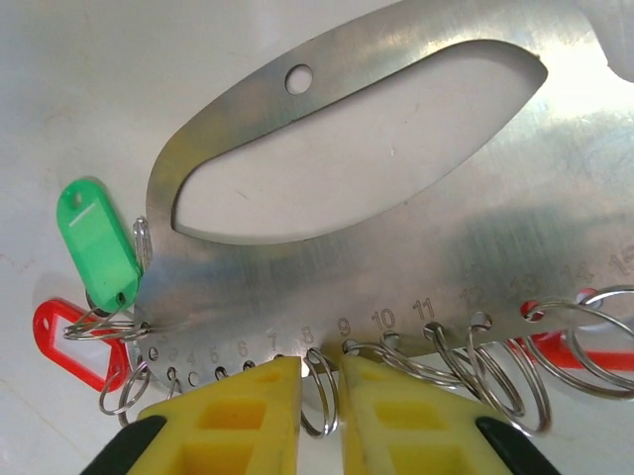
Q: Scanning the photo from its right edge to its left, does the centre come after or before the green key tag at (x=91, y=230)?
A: before
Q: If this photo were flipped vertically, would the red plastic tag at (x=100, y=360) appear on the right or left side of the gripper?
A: left
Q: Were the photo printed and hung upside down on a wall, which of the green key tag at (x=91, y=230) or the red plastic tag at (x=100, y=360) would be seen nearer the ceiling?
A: the red plastic tag
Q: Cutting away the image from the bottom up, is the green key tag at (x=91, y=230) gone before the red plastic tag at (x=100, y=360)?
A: no
